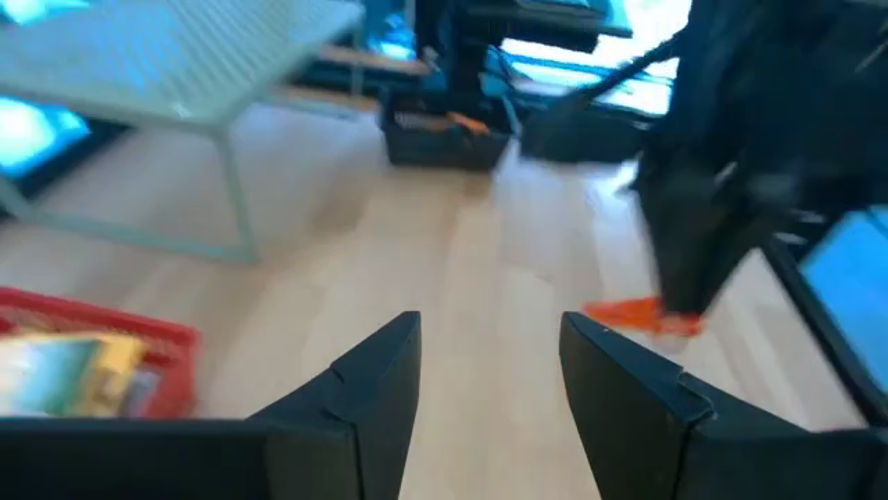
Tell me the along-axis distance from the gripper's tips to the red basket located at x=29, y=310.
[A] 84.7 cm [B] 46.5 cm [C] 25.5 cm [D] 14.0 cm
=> D
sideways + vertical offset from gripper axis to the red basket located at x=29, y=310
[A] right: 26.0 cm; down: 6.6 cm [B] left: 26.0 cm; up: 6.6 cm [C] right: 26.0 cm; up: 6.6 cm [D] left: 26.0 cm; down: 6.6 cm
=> D
